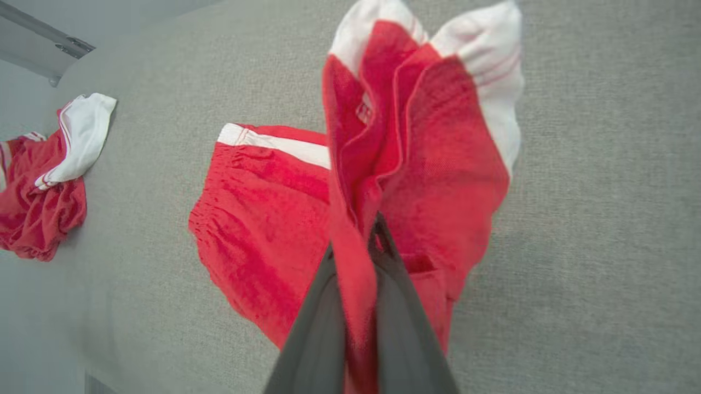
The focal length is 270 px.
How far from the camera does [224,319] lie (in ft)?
0.73

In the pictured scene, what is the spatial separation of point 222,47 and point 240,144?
0.12m

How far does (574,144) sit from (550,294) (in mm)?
87

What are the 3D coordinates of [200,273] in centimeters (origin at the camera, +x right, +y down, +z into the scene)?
(-13.3, 7.0, 23.8)

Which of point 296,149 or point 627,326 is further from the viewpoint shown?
point 296,149

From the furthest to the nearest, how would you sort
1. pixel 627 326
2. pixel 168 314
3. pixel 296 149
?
pixel 168 314, pixel 296 149, pixel 627 326

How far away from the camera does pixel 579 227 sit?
0.481ft

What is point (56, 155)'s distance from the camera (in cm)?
34.3

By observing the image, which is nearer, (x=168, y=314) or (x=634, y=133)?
(x=634, y=133)

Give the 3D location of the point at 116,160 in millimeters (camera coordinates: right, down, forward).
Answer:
(-276, -42, 311)

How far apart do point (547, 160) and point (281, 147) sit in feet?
0.60

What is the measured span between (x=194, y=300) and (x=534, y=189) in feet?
0.92

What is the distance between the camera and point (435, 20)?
193 mm

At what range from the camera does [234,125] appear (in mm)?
244

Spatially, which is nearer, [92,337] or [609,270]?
[609,270]

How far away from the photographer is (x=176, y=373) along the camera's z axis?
24.1 centimetres

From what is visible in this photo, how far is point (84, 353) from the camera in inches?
11.99

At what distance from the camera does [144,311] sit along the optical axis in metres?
0.26

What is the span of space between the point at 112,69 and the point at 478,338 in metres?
0.53

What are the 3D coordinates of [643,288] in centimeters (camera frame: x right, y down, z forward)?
(15.6, 4.9, 13.4)

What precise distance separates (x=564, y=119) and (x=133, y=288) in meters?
0.40

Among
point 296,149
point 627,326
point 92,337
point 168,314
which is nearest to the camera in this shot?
point 627,326

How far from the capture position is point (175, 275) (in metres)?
0.25
